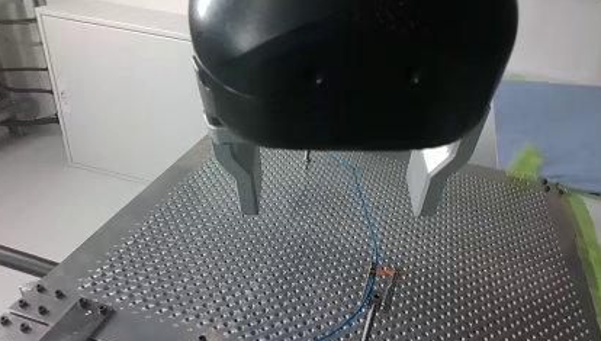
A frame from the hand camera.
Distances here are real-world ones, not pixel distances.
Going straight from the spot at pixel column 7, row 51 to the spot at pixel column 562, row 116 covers 234cm.
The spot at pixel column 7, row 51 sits 213cm from the camera.
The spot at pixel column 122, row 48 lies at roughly 172cm from the camera.
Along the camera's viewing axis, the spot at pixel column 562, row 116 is 123cm out.
